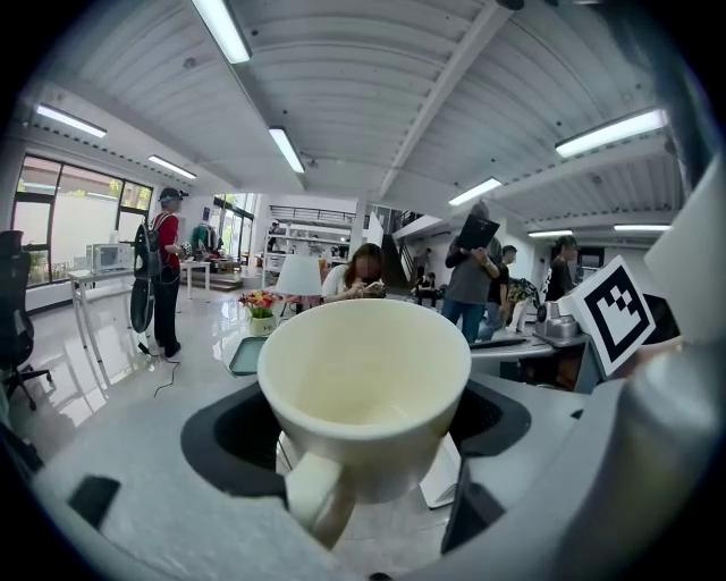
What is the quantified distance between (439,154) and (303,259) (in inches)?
109.18

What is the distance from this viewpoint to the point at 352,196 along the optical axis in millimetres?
3932

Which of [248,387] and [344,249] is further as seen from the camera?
[344,249]

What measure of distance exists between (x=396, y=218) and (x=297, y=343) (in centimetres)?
594.8

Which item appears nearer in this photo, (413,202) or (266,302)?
(266,302)

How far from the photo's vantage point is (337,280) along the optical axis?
1.288 metres

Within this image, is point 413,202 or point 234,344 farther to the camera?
point 413,202

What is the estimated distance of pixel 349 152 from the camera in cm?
241.3

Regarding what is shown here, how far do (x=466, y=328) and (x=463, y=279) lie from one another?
44.0 cm

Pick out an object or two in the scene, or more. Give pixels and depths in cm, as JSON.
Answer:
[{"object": "cream cup", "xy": [364, 386], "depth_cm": 9.7}]

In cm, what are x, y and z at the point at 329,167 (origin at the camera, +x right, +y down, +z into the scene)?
(-64.0, -238.5, 293.9)

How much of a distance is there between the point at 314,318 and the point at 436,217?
5.044 meters

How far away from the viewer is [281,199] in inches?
185.19

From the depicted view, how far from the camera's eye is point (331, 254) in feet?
12.837

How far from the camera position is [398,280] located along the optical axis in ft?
19.892

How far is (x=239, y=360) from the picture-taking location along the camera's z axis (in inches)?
18.51

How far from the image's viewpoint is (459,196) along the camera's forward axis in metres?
2.572

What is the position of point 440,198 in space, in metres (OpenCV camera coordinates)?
(1.876, -2.153, 3.600)
